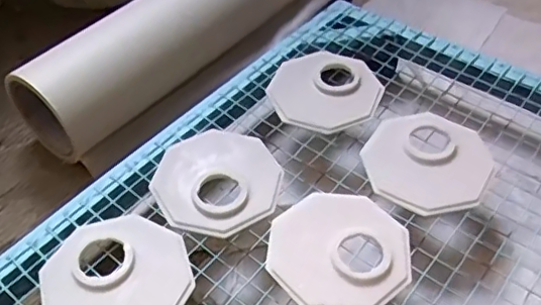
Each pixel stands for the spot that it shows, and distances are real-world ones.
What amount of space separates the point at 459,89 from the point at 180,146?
10.78 inches

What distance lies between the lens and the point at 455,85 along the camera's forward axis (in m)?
0.56

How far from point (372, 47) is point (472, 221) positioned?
0.22 m

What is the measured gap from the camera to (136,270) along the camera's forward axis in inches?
15.94

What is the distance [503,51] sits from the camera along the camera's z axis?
27.28 inches

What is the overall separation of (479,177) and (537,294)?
102mm

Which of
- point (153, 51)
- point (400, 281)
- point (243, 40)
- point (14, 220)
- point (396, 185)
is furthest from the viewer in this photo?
point (243, 40)

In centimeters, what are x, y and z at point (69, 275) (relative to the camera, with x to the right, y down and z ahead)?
(-14.0, 8.6, 40.0)

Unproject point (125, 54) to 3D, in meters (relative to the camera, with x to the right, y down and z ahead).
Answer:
(-0.142, -0.096, 0.561)

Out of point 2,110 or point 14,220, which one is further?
point 2,110

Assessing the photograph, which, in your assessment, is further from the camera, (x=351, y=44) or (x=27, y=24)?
(x=27, y=24)

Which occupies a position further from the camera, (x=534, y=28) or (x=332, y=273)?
(x=534, y=28)

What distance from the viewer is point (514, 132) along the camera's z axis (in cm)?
51.6

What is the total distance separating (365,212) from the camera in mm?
442

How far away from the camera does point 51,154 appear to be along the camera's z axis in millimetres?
568

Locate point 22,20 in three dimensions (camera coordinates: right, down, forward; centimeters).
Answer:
(-31.1, -16.5, 72.0)

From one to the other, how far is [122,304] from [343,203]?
0.18 meters

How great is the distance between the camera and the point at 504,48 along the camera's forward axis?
69.1cm

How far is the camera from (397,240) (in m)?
0.42

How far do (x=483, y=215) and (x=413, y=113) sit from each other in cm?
12.4

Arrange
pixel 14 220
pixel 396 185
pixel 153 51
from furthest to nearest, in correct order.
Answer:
pixel 153 51, pixel 14 220, pixel 396 185

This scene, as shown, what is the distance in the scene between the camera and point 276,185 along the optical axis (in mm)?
462

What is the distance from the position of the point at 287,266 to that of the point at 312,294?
28 millimetres
